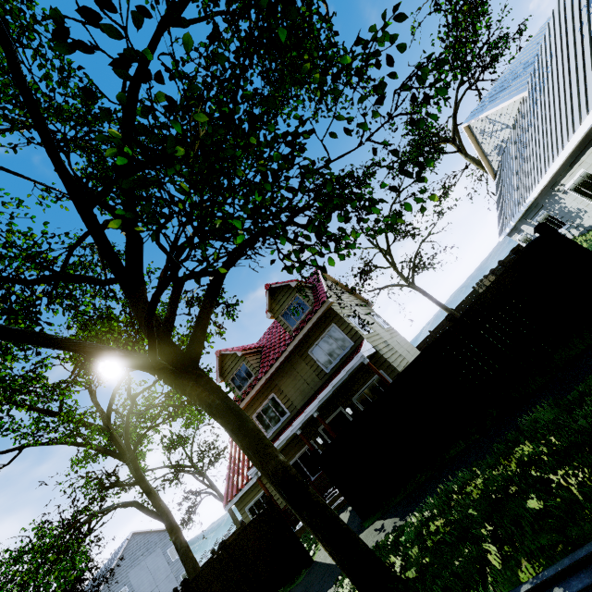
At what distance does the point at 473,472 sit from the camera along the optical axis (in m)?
5.67

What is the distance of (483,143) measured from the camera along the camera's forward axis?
64.5ft

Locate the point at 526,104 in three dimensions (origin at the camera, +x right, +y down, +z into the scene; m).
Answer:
(10.47, -8.67, 13.43)

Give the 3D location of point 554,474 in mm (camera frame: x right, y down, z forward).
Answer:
(3511, 2431, 4020)

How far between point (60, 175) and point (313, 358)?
1159cm

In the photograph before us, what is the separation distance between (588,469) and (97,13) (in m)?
6.80

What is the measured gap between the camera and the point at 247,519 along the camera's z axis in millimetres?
17047

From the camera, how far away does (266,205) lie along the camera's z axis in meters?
4.13

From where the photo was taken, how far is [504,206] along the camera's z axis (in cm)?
1942

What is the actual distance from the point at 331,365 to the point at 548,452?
10023mm

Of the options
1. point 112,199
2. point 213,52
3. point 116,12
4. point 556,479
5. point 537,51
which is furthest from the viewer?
point 537,51

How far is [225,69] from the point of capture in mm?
7504

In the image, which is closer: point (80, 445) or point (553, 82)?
point (553, 82)

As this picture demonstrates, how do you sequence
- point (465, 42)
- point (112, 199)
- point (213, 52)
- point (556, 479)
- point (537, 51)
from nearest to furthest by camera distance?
point (556, 479), point (213, 52), point (465, 42), point (112, 199), point (537, 51)

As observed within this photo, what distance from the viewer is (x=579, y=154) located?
10.1 m

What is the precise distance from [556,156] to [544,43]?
446 cm

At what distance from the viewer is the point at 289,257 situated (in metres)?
4.84

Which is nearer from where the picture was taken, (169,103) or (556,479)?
(169,103)

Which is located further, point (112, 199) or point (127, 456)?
point (127, 456)

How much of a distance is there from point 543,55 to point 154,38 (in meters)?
13.6

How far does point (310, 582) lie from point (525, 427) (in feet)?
23.0

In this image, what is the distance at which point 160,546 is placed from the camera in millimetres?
35281

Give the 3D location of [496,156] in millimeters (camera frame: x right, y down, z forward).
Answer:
(13489, -9377, 19938)
